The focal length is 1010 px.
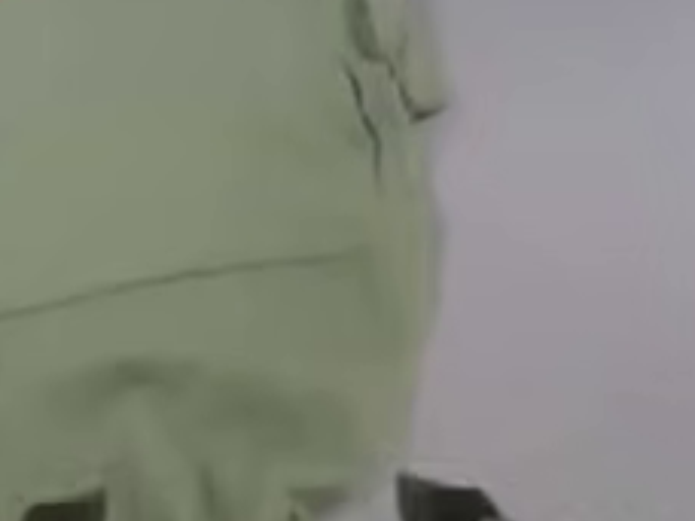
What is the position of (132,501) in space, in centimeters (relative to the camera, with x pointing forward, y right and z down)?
(26.5, -5.8, 6.5)

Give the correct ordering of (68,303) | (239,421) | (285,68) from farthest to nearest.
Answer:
(285,68)
(68,303)
(239,421)

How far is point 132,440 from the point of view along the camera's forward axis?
28.3cm

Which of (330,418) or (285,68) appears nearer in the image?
(330,418)

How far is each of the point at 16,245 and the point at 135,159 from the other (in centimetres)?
6.7

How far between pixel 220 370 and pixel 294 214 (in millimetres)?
84

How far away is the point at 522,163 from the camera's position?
0.390 meters

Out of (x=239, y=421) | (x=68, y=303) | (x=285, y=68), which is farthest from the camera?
(x=285, y=68)

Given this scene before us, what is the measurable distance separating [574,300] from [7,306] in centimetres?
18.7

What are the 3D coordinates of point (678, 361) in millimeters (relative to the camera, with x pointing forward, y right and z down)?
(298, 93, 29)

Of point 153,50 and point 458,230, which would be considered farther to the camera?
point 153,50

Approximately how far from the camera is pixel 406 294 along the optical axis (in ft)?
1.087

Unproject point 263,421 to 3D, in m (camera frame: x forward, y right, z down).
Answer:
(0.287, -0.025, 0.046)

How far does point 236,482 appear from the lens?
27.0 centimetres

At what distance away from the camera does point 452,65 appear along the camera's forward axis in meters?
0.459

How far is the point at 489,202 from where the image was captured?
1.218 feet

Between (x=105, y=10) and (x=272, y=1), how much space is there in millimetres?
97

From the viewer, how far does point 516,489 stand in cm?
26.4

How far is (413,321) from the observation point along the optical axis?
0.320 meters

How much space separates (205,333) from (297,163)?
104mm

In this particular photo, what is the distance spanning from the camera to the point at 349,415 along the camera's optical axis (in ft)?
0.944

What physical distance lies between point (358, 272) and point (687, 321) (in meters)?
0.102

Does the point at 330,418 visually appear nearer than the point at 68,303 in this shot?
Yes
